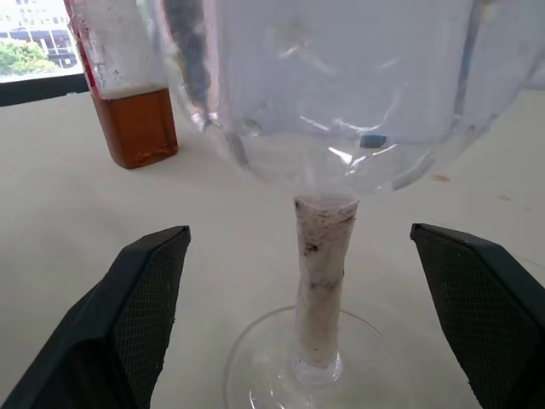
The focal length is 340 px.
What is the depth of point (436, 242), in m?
0.089
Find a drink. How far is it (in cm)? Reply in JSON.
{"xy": [137, 128], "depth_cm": 28.2}
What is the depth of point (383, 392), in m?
0.111
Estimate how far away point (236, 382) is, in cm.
12.0
